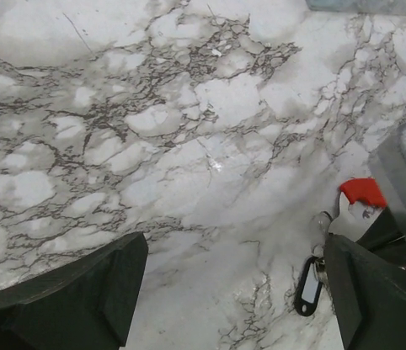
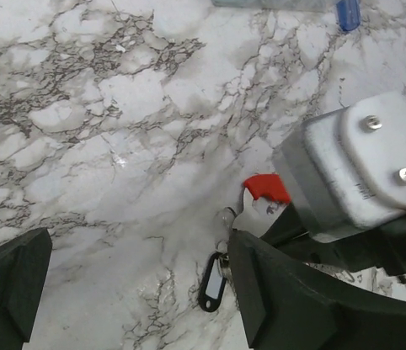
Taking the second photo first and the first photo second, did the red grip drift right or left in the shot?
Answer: Right.
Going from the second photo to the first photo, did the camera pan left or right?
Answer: Left.
